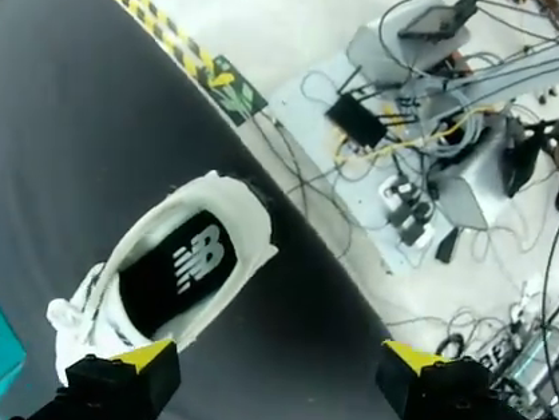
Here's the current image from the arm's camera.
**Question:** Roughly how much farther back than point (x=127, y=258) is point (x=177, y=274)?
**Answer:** 3.5 cm

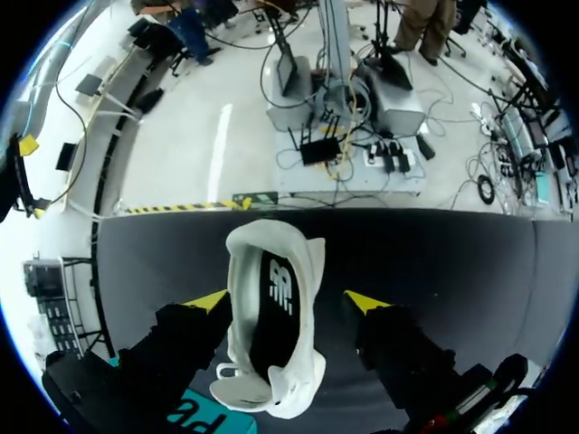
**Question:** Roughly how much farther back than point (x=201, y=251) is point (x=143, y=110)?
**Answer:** 138.9 cm

